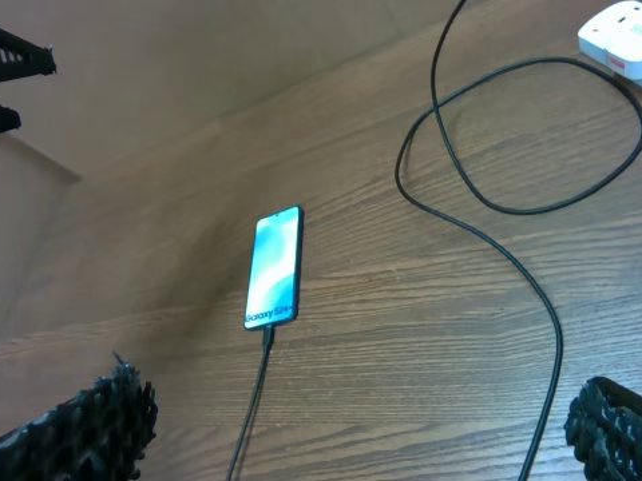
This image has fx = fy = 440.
Lateral offset, tool tip to the white adapter at (633, 40)?
Answer: 22.9 centimetres to the right
Give the depth of the white adapter at (633, 40) relative to the camera.
Answer: 38.1 centimetres
how far up or down should you move the gripper, in its own frame, to line up on the white adapter at (633, 40)?
Answer: 7.3 centimetres up
